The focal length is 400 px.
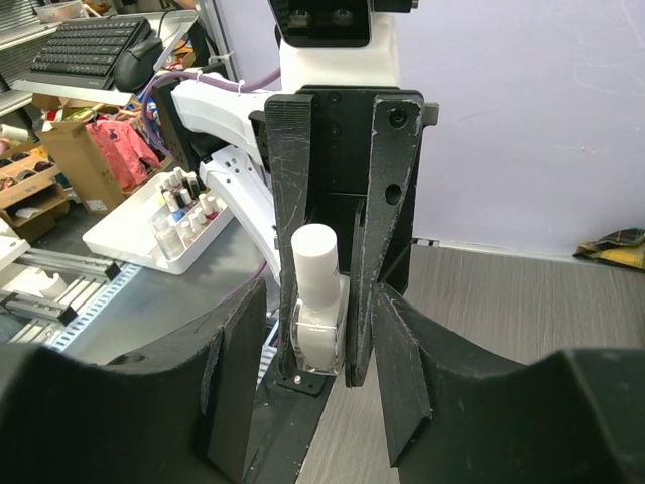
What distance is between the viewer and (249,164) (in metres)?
0.524

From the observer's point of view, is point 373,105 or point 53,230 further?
point 53,230

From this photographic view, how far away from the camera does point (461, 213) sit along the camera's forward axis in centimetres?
73.4

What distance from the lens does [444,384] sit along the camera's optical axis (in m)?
0.067

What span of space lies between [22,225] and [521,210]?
2.369 m

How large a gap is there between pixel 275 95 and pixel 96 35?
68.6cm

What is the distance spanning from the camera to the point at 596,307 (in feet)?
1.868

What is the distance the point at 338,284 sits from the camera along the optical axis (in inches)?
6.04

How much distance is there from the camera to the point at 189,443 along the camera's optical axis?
74 millimetres

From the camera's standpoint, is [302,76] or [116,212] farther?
[116,212]

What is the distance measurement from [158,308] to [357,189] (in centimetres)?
60.8

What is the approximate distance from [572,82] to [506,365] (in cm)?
60.2

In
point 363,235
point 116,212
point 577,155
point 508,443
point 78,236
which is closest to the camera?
point 508,443

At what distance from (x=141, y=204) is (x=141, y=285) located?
24.3cm

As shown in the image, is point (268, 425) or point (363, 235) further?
point (268, 425)

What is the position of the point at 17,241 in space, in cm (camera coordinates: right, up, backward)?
(-66.3, 0.0, -84.5)

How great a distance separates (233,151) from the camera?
522 mm

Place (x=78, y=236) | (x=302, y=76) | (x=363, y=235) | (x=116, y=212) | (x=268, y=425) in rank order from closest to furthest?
(x=363, y=235) < (x=302, y=76) < (x=268, y=425) < (x=116, y=212) < (x=78, y=236)

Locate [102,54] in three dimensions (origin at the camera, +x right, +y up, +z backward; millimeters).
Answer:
(-362, 305, -638)

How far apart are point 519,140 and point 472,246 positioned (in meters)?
0.219

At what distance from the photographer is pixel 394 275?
0.701ft

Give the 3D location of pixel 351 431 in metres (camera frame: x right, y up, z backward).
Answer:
(0.034, -0.237, -0.492)

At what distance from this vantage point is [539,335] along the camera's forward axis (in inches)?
21.68
